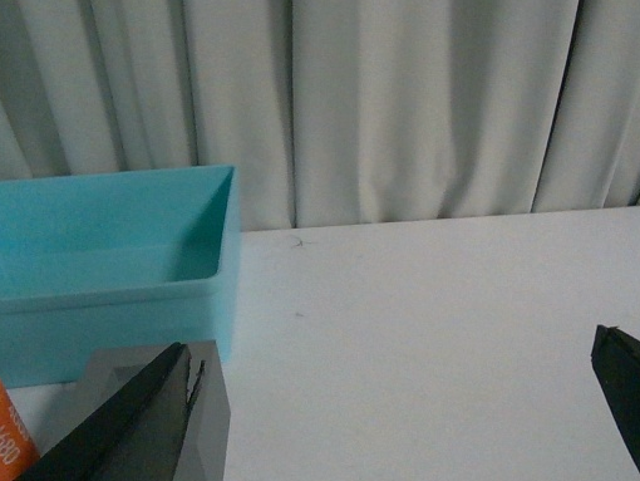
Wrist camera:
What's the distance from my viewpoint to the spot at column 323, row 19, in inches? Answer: 19.9 inches
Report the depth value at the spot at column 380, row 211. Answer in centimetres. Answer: 67.2 centimetres
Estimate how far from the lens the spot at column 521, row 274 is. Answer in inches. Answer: 22.0 inches
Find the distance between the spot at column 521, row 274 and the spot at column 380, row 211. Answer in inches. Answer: 7.9 inches
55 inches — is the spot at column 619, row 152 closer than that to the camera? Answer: Yes
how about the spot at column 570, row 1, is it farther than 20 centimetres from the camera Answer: Yes
